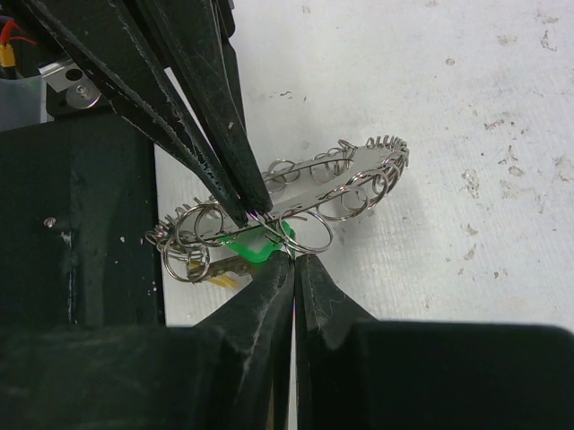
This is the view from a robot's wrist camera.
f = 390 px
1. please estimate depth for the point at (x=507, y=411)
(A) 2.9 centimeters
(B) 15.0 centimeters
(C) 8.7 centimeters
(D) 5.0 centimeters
A
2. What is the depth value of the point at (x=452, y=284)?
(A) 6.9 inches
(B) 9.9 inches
B
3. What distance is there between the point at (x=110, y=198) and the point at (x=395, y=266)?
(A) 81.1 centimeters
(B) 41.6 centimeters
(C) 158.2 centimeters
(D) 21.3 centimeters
D
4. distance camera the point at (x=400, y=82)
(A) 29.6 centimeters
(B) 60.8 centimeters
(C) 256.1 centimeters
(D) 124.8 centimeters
A
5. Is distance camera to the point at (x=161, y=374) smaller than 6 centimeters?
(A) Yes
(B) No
A
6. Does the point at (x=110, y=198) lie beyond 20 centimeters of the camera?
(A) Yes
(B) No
A
